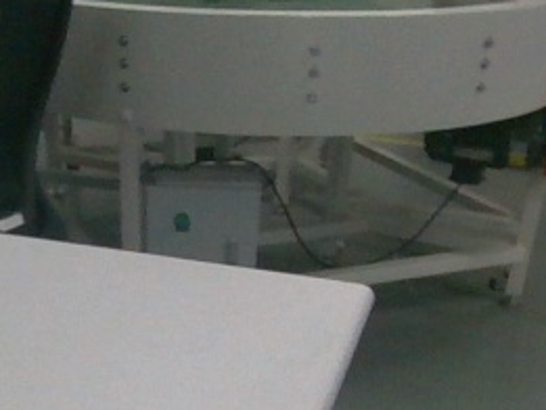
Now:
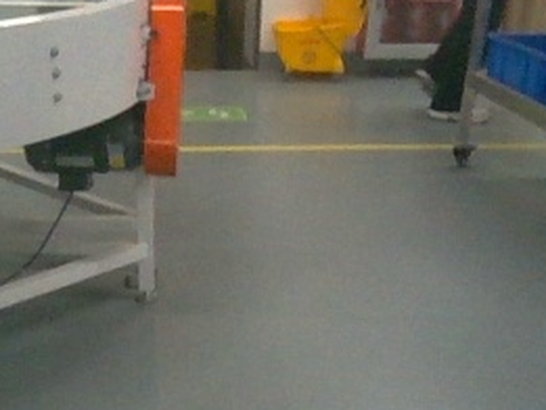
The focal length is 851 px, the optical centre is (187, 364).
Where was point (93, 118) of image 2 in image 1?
[507, 112]
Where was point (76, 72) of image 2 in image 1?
[503, 64]
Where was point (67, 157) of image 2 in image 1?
[465, 149]
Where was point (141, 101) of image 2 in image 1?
out of view
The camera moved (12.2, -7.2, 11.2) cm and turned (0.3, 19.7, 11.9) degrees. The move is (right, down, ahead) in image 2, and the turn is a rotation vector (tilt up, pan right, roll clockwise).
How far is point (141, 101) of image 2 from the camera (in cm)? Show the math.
Match in image 1: out of view, so can't triangulate
Depth: about 207.9 cm
